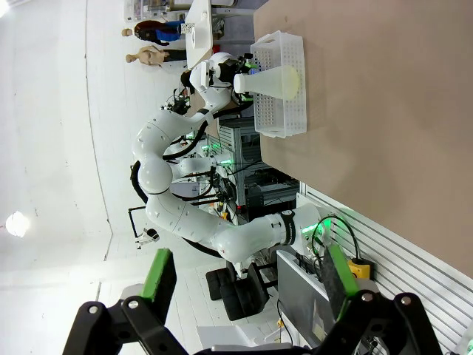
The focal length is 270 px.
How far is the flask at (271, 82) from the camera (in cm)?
72.1
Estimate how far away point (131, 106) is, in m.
3.53
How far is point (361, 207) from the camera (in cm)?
55.0
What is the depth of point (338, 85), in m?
0.55
